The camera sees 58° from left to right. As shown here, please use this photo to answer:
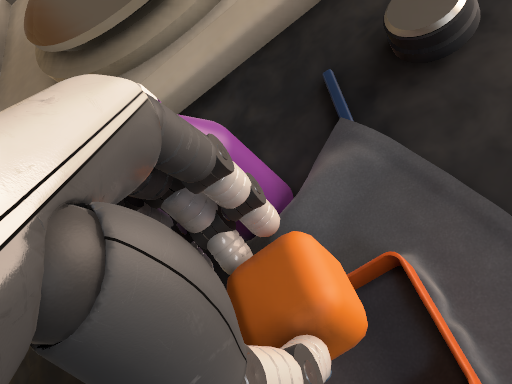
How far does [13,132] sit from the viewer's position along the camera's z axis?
0.340 ft

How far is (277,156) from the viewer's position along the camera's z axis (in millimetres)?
464

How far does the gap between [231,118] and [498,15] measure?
0.281m

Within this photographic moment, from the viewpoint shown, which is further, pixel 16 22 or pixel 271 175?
pixel 16 22

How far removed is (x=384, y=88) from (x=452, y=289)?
0.199 m

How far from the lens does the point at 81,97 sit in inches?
5.19

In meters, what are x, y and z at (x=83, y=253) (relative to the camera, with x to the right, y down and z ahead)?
(-0.036, 0.013, 0.097)

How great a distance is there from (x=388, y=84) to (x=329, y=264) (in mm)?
250

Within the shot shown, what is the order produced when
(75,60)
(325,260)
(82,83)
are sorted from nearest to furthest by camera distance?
1. (82,83)
2. (325,260)
3. (75,60)

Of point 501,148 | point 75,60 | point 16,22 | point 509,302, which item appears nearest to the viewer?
point 509,302

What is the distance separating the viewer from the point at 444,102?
38.5 cm

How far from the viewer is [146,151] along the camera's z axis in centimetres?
14.7

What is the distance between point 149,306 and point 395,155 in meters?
0.316

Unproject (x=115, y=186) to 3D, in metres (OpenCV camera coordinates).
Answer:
(-0.039, -0.002, 0.130)

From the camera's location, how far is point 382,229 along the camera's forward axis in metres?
0.360

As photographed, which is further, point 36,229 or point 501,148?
point 501,148

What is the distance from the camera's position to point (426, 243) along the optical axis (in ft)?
1.100

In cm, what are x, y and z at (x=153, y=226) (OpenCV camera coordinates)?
(-2.5, 0.8, 11.2)

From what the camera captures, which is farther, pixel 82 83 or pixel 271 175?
pixel 271 175

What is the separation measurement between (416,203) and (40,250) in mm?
310

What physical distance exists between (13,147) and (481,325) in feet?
0.950

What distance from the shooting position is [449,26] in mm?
383

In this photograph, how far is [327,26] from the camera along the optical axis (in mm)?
512
